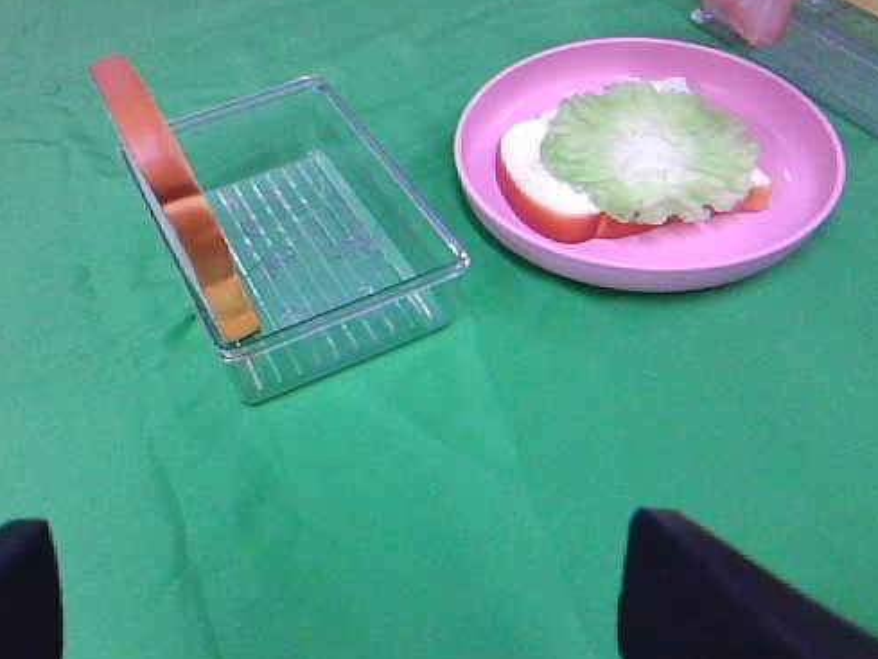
Input: What is the distance that the fingertips are from the bread slice at (559, 210)?
Output: 15.7 inches.
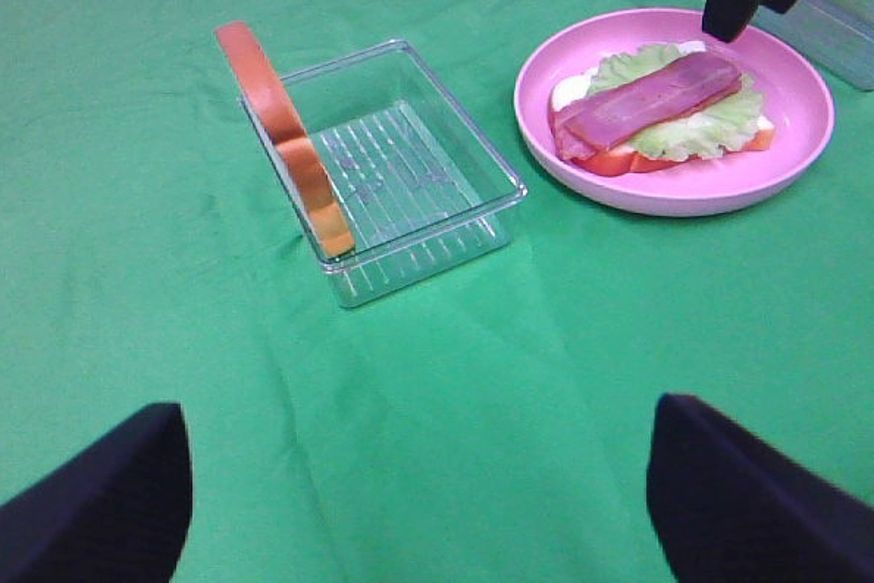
Input: What is the distance that the fingertips are from the plate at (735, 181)?
Output: 16.9 inches.
